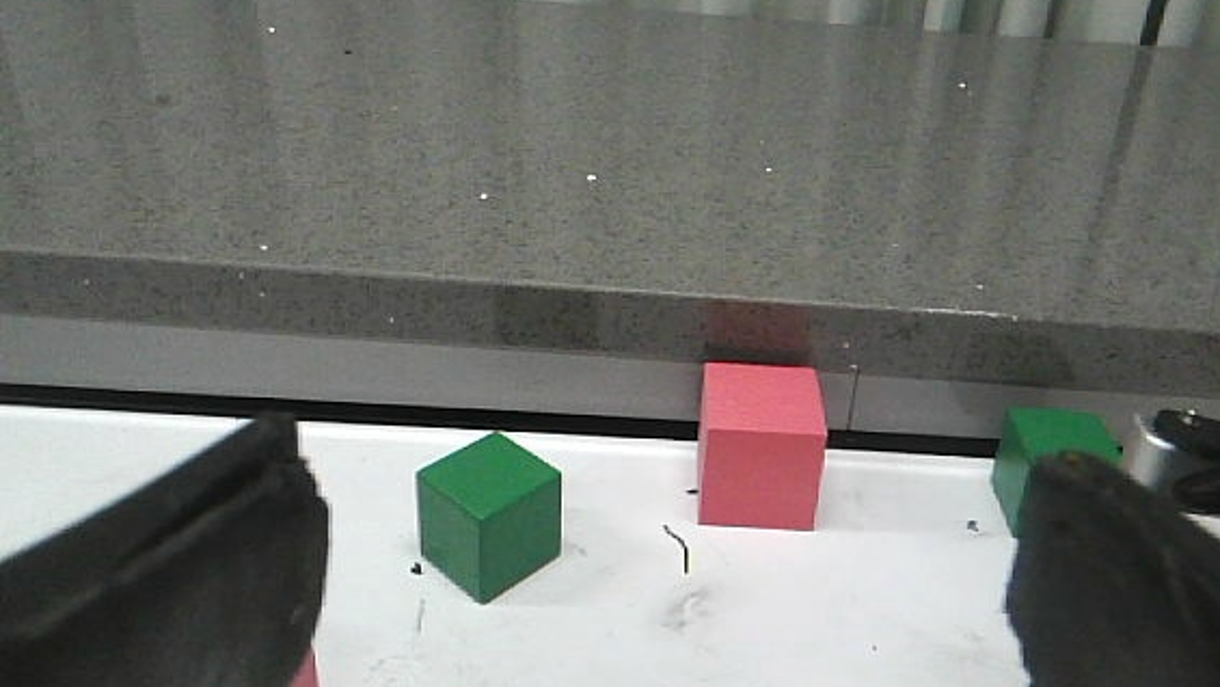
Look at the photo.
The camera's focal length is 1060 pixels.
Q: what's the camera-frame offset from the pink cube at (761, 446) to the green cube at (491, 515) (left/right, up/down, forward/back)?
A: left: 12.1 centimeters, down: 2.1 centimeters, back: 5.1 centimeters
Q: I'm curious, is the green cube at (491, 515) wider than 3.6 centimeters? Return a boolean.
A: true
